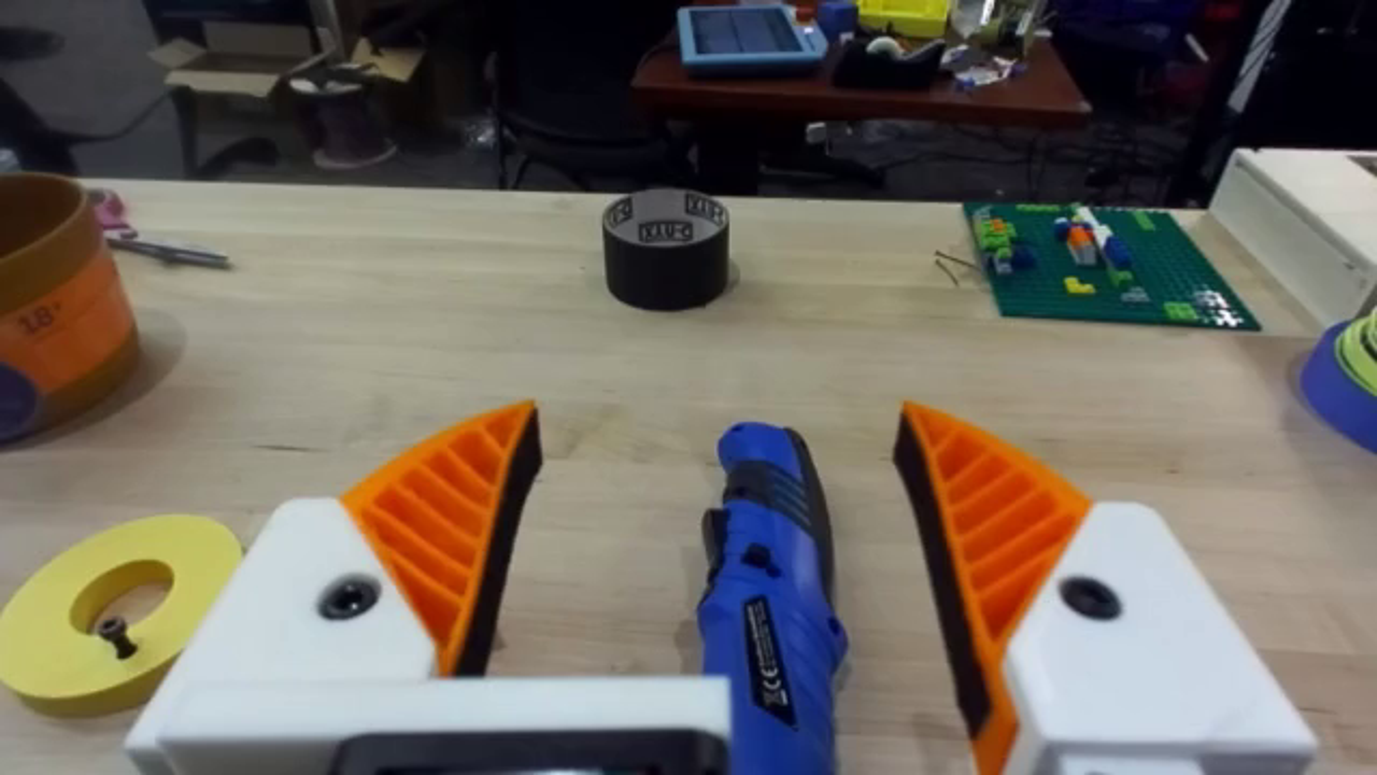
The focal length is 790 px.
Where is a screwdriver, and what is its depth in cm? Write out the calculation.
Pixel: (767, 608)
Edges: (700, 598), (833, 598)
Span in pixels = 833 − 700 = 133 px
Real span ≈ 5.1 cm
Distance = focal length × real span / span in pixels = 790 × 5.1 / 133 = 30.3 cm
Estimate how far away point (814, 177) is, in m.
2.730
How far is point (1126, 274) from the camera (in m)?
0.539
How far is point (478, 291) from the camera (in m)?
0.534
